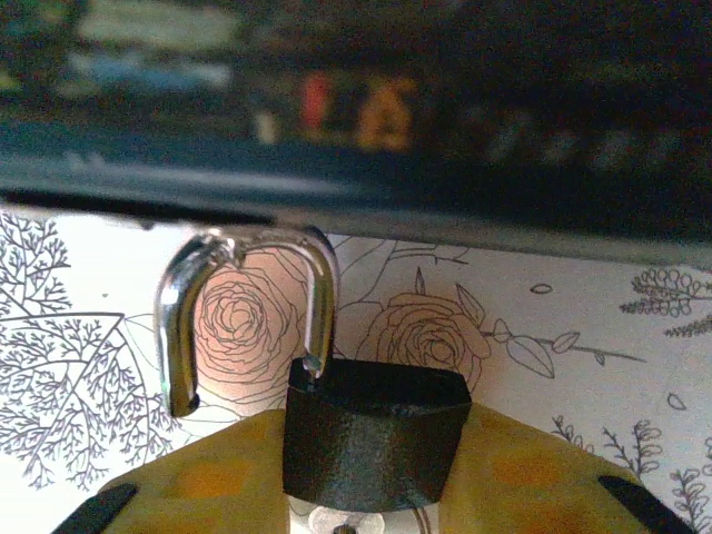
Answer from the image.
whats closer to the camera the spot at (78, 464) or the spot at (547, 498)
=> spot at (547, 498)
Work out how far the padlock at pixel (374, 429) is from the camera's viewpoint. Measure in millimetres.
=> 78
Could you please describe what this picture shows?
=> A close-up view shows an open padlock with a dark body and a shiny metal shackle between yellowish gripper fingers, above a white surface printed with line-drawn flowers and leaves, with a dark, blurry object across the top.
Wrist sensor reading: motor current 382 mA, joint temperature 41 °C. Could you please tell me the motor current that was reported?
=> The reported motor current is 382 mA.
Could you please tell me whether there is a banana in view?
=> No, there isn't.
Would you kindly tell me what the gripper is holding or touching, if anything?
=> The gripper is holding an open padlock by its dark body.
Range to the spot at (363, 450), in millimetres?
=> 79
